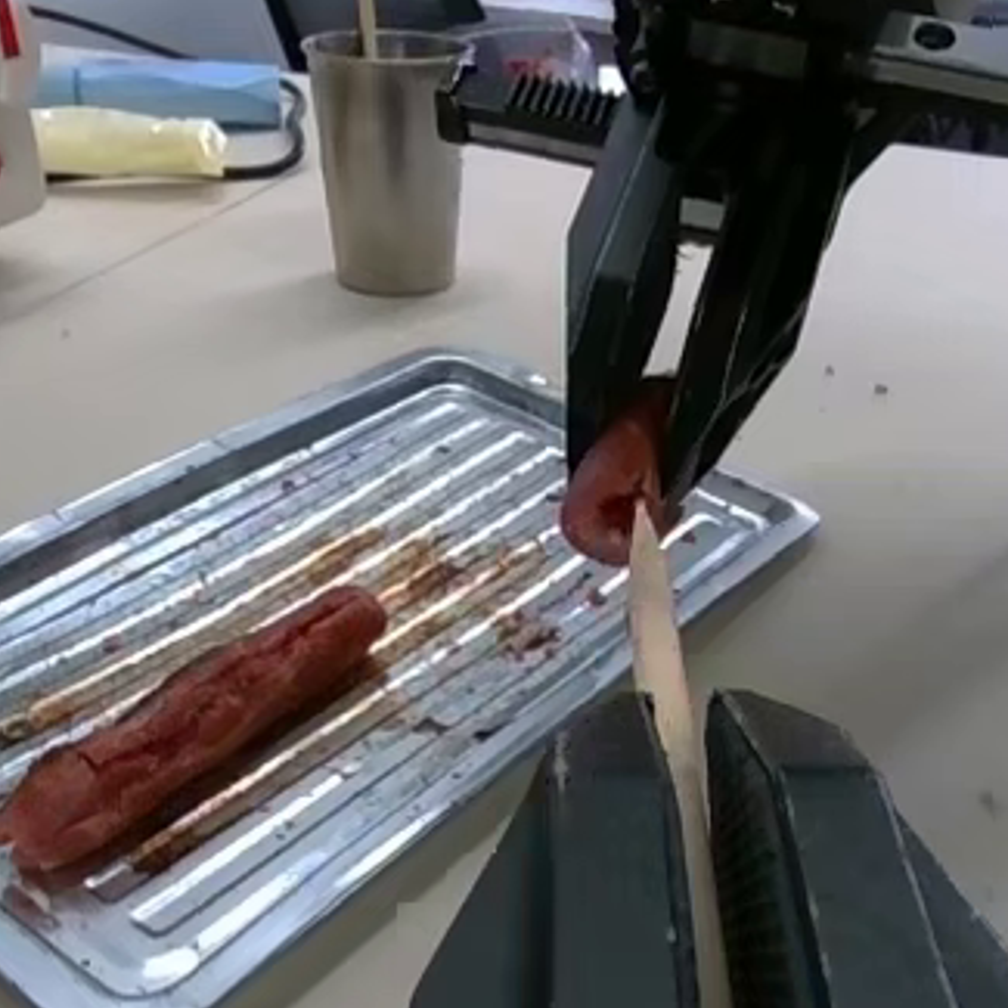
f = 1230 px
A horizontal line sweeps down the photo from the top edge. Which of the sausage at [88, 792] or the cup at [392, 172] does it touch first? the cup
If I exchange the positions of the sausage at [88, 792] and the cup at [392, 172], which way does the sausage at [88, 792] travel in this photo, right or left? right
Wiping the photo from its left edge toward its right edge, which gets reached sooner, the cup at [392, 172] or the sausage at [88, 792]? the sausage
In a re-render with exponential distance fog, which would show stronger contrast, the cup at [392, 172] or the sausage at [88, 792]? the sausage
